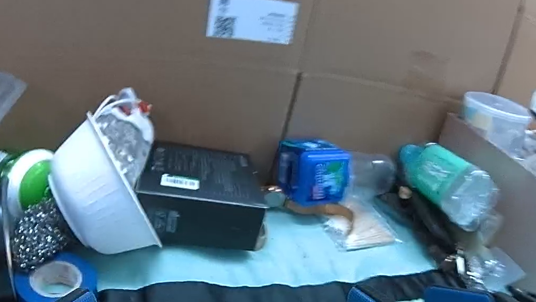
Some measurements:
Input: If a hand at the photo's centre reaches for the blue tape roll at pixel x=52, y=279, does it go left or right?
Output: left
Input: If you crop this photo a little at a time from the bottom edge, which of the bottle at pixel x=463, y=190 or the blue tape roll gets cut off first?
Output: the blue tape roll
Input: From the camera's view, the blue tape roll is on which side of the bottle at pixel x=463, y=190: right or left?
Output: left
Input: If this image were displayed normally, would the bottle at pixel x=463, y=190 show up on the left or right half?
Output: right
